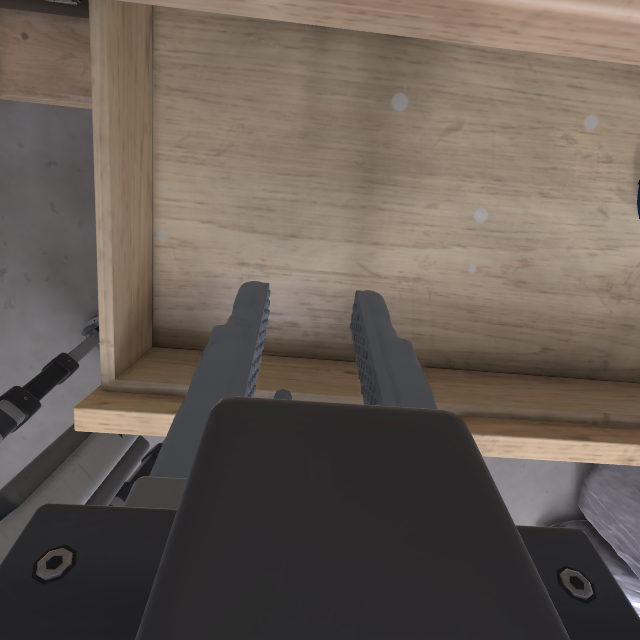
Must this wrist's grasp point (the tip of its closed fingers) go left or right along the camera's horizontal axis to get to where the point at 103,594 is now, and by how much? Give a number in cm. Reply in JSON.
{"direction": "left", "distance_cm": 2.2}

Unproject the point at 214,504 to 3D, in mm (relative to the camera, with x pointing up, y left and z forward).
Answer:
(-16, 9, 36)

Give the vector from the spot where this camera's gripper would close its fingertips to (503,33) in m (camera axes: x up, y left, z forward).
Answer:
(0.140, -0.097, 0.045)

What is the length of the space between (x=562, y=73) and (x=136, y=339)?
0.41 m

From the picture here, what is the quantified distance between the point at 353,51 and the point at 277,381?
0.869ft

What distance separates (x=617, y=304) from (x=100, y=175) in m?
0.44

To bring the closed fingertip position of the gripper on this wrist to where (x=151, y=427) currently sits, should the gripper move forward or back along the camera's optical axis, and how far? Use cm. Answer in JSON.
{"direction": "forward", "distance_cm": 11.5}

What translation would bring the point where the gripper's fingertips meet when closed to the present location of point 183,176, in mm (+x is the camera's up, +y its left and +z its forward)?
(112, 109, 177)

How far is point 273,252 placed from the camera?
1.190 ft

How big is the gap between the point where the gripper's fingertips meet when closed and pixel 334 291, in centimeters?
20.6

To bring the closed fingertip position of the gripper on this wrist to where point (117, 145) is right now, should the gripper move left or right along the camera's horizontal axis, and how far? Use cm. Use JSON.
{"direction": "left", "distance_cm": 13.0}

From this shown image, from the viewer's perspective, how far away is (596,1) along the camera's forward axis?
18.5cm

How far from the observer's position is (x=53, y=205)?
1.03 m

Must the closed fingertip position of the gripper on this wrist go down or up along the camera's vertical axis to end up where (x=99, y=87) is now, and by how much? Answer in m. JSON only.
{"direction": "up", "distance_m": 0.136}

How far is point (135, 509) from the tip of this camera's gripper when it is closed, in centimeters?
11.6

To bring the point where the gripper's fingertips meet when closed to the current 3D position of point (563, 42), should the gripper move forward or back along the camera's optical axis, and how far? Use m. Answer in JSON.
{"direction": "forward", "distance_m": 0.048}

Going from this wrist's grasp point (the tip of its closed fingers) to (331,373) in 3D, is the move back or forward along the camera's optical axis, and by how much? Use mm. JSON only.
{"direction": "forward", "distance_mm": 187}

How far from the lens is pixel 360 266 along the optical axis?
0.37 m

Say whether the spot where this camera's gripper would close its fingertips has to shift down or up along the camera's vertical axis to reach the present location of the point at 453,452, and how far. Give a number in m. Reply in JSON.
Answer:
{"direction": "down", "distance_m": 0.020}

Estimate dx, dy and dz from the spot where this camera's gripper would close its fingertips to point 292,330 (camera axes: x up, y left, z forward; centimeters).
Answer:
(-1.6, 2.1, 21.2)
